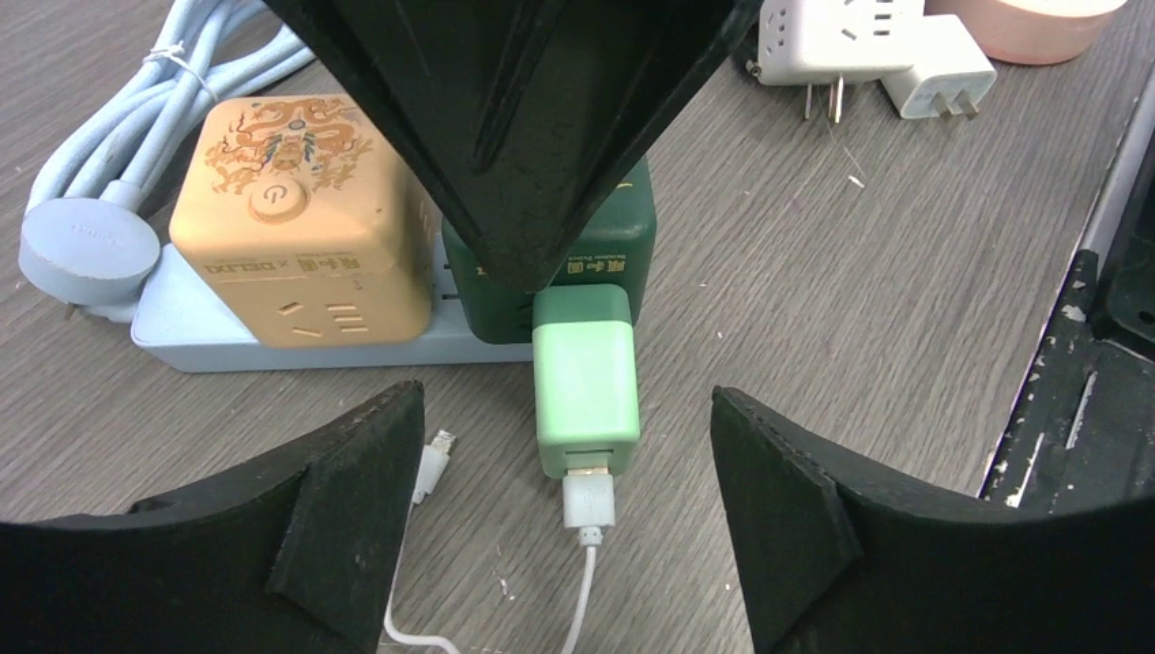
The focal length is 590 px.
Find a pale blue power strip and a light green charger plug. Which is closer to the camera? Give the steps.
Pale blue power strip: at (190, 333), depth ≈ 19.6 cm
Light green charger plug: at (583, 327), depth ≈ 15.4 cm
Compare the depths: 15.4 < 19.6
Answer: light green charger plug
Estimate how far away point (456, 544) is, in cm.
19.4
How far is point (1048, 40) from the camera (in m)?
0.305
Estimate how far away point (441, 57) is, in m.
0.088
